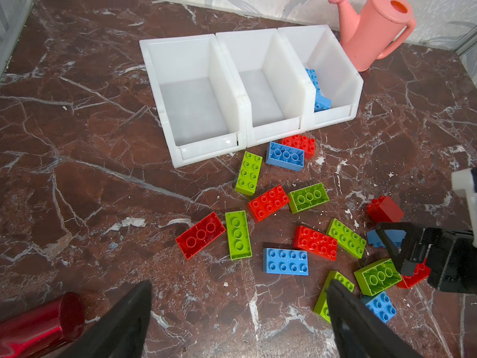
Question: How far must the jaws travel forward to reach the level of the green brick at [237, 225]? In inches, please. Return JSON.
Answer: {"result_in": 7.1}

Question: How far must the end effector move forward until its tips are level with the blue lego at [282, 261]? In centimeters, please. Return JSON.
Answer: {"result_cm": 14.7}

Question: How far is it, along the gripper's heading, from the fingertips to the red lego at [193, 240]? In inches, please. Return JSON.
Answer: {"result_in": 6.0}

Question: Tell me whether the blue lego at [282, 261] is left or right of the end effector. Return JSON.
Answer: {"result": "right"}

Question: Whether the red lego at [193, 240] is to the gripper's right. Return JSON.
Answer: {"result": false}

